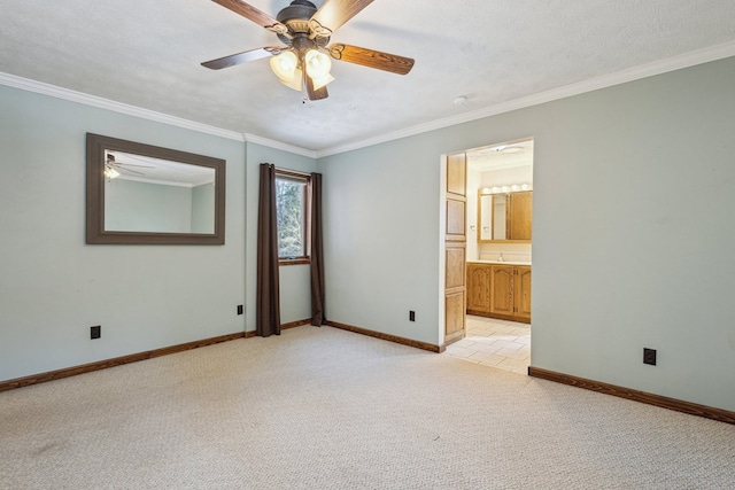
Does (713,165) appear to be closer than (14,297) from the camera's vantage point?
Yes

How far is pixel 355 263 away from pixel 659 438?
3.26 meters

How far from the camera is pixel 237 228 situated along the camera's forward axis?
4.15m

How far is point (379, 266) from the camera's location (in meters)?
4.27

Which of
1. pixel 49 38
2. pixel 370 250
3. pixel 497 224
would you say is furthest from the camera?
pixel 497 224

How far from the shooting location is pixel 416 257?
3910mm

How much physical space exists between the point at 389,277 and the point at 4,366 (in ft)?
11.5

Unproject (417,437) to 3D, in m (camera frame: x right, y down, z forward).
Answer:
(0.30, 1.17, 2.09)

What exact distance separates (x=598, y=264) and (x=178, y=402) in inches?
134

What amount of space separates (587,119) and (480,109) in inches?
36.2

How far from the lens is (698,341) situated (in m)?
2.36

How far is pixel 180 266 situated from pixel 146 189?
2.79 ft

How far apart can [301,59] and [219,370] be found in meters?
2.70

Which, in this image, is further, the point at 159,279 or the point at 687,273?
the point at 159,279

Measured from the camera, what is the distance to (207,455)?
6.29 feet

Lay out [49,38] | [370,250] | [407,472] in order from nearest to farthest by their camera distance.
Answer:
1. [407,472]
2. [49,38]
3. [370,250]

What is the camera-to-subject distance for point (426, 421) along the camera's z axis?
7.47 feet

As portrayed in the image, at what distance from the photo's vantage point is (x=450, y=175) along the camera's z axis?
387 cm

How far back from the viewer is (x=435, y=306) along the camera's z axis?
3.74m

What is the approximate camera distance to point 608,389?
106 inches

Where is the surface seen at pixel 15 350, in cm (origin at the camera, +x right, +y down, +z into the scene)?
(-281, 84, 274)

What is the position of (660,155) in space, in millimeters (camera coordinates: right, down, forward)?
(2119, -647, 2482)

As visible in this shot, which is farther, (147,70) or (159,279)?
(159,279)
